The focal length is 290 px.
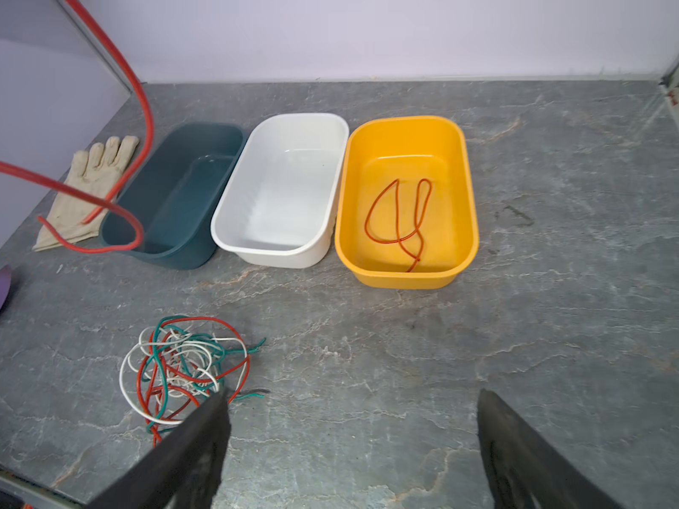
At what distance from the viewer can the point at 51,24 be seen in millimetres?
623

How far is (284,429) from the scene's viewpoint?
323 mm

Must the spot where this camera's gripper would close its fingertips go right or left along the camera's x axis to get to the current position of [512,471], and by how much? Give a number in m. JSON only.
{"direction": "right", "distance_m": 0.040}

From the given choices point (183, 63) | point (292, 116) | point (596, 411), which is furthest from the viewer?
point (183, 63)

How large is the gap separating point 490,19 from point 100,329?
0.774m

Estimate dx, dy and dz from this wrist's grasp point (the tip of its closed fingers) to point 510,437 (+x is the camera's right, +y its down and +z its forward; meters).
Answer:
(0.039, -0.004, -0.025)

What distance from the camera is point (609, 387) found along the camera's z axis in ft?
0.919

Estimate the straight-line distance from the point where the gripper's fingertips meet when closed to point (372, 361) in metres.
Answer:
0.252

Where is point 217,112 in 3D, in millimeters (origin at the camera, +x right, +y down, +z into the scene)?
(-264, -293, 628)

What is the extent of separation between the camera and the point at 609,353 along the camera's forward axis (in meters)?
0.292

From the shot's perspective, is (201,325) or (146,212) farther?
(146,212)

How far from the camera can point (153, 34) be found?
660mm

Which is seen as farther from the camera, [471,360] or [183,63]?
[183,63]

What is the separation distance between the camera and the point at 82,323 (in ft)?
1.444

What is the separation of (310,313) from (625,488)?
1.116 feet

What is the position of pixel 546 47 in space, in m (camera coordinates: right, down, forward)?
(0.372, -0.348, 0.482)

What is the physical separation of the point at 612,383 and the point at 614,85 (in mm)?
470

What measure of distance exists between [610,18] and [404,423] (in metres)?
0.654

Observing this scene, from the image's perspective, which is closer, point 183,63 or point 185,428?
point 185,428

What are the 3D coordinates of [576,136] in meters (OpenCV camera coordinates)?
(0.369, -0.173, 0.422)

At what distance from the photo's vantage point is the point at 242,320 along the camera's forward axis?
0.391m

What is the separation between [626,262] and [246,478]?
0.489 meters

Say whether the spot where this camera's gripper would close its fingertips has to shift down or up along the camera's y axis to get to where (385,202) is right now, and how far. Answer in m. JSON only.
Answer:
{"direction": "up", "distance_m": 0.121}

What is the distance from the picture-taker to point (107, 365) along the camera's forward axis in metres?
0.401

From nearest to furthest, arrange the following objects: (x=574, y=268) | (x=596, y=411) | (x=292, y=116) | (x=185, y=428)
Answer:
(x=185, y=428)
(x=596, y=411)
(x=574, y=268)
(x=292, y=116)

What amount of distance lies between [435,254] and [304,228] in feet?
0.635

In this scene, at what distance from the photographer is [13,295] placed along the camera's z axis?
1.613 feet
